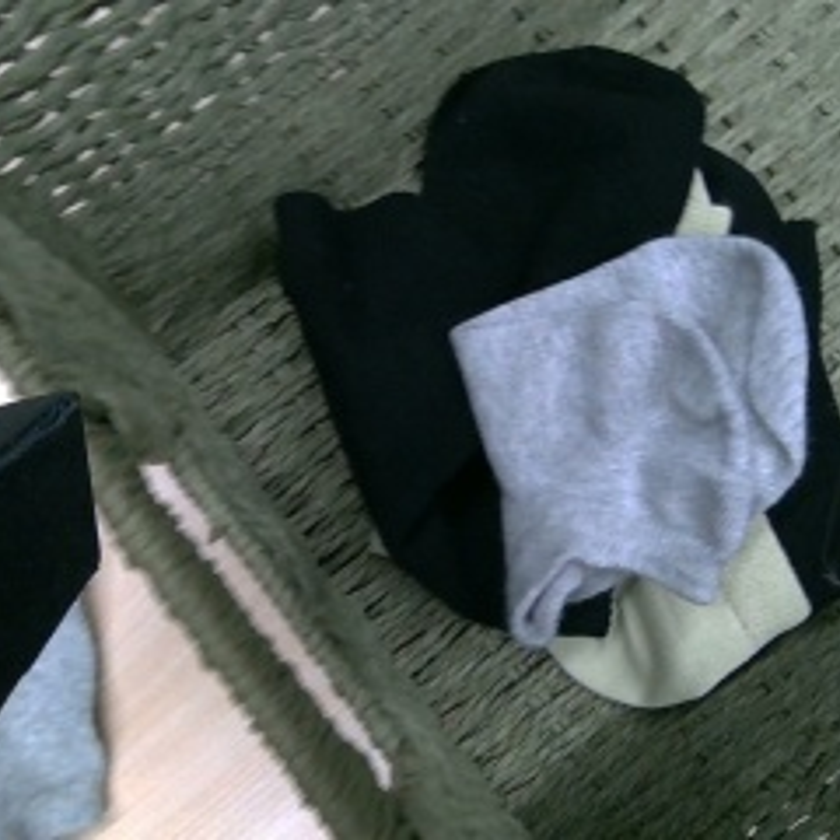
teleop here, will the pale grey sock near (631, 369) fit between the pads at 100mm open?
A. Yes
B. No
A

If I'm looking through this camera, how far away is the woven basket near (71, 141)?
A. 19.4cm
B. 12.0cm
A

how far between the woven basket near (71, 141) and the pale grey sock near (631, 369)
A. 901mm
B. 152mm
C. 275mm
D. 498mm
B

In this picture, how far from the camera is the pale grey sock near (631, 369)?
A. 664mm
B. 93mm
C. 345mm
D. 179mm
D

